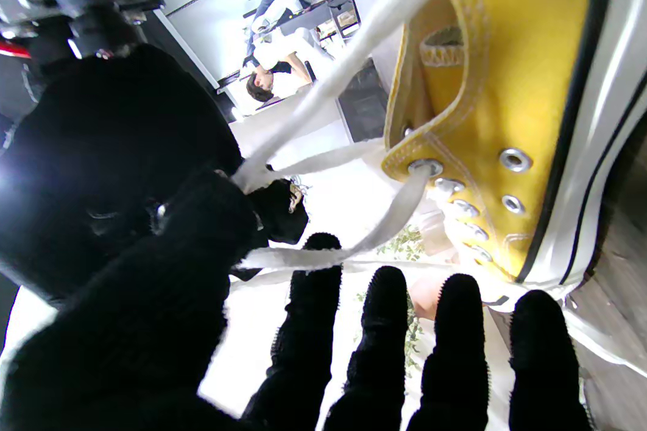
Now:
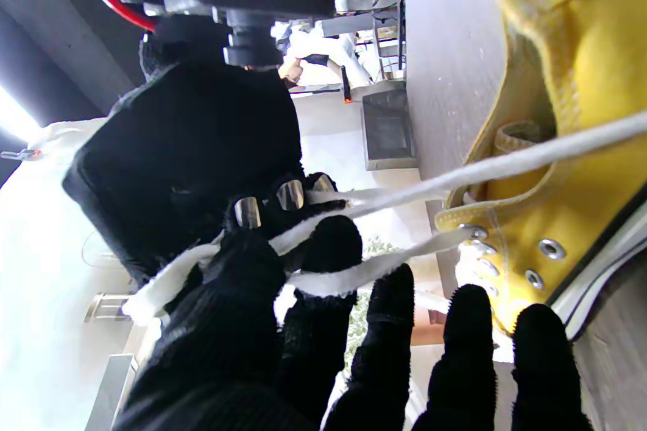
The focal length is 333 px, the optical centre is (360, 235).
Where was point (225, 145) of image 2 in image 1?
[142, 160]
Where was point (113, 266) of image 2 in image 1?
hidden
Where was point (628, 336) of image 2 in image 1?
[646, 241]
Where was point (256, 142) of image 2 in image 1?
[180, 148]
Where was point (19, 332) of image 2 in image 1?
hidden
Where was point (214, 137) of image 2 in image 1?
[126, 155]
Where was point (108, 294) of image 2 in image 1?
hidden
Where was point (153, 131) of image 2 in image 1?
[51, 165]
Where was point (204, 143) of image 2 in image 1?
[116, 163]
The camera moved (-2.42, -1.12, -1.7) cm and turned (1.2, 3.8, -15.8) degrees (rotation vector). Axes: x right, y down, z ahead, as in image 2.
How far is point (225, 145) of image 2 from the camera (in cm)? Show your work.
Same point in image 1: (142, 160)
Lens distortion: small
With the camera's turn undone = (142, 160) rotated by (-1.2, -3.8, 15.8) degrees = (140, 102)
Parallax in x = 140 - 225 = -85 px
Pixels from centre = 140 - 360 = -220 px
Depth = (focal length * move right - pixels from centre * move ahead) / parallax = (333 * (-2.42) - (-220) * (-1.7)) / (-85) = (-805.86 - 374) / (-85) = -1179.86 / (-85) = 13.9 cm
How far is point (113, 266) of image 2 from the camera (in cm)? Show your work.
Same point in image 1: hidden, so can't triangulate
Depth: about 63.3 cm
